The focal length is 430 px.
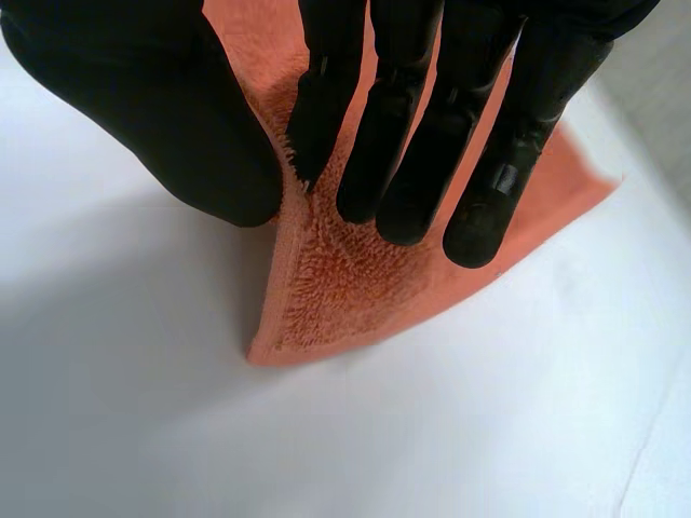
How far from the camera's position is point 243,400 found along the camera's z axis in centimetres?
14.4

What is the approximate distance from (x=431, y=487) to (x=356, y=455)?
0.04m

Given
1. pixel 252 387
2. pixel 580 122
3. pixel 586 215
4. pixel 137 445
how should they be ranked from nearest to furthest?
1. pixel 137 445
2. pixel 252 387
3. pixel 586 215
4. pixel 580 122

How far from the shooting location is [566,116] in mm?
465

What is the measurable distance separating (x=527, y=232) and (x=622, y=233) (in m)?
0.20

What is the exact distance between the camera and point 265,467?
0.454 ft

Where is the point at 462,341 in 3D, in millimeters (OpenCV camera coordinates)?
(62, 44, 217)

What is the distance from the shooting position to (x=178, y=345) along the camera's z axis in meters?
0.14

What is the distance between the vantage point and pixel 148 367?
0.13 m

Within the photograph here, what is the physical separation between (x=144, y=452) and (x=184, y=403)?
0.02 metres

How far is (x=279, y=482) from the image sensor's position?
13.9cm

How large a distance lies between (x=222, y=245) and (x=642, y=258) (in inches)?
16.55

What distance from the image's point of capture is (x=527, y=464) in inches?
8.05

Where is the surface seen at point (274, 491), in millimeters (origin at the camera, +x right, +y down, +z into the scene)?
(-22, 77, 137)

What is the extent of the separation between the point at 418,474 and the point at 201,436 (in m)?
0.09

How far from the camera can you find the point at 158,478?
0.401 ft

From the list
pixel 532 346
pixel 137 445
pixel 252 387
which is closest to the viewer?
pixel 137 445

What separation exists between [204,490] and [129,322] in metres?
0.06

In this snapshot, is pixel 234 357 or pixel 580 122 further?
pixel 580 122

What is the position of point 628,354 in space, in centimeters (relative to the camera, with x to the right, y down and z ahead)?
(21.2, 7.3, 31.0)

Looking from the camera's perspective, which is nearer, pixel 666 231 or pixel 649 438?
pixel 649 438

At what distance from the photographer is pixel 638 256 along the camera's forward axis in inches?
16.09

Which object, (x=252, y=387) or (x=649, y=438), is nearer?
(x=252, y=387)
